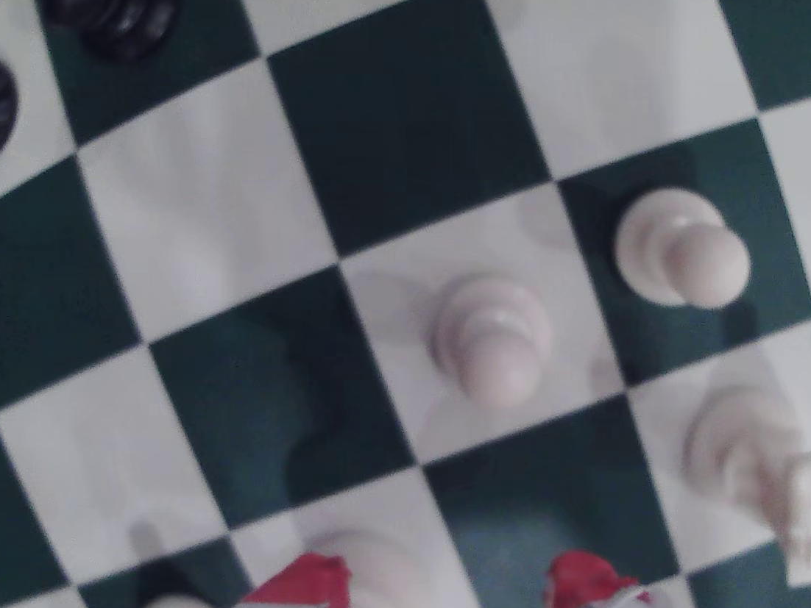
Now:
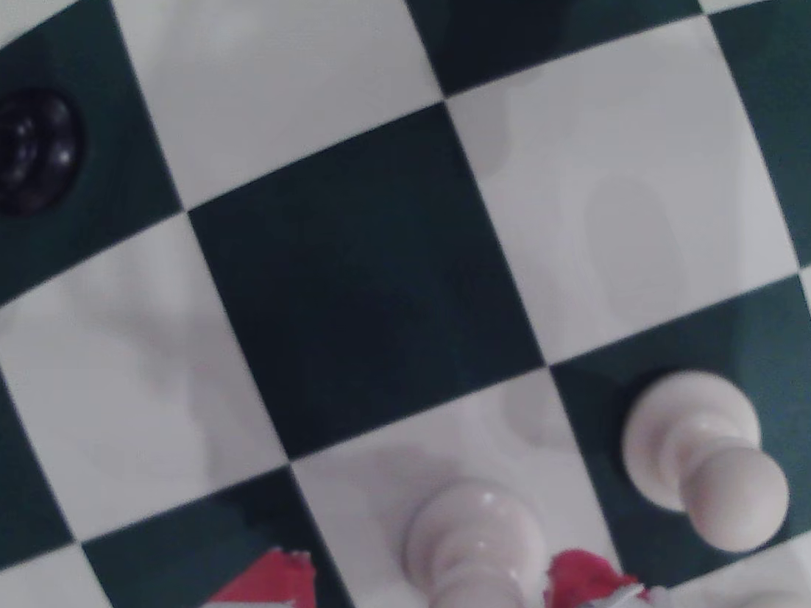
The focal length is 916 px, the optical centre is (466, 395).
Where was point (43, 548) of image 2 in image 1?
[109, 352]
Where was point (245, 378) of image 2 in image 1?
[307, 190]
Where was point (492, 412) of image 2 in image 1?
[509, 218]
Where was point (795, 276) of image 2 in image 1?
[755, 119]
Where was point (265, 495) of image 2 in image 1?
[318, 288]
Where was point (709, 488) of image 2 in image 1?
[684, 256]
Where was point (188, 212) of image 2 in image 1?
[267, 58]
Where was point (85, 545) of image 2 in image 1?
[152, 346]
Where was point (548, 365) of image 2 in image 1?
[554, 179]
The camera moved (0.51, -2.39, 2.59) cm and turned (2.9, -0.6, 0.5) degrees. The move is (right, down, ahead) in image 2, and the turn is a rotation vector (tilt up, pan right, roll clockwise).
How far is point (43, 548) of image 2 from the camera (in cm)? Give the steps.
In image 1: (109, 352)
Lens distortion: too large to triangulate
Estimated depth ≈ 12.6 cm
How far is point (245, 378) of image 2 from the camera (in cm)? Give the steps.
In image 1: (307, 190)
Lens distortion: too large to triangulate
Estimated depth ≈ 12.0 cm
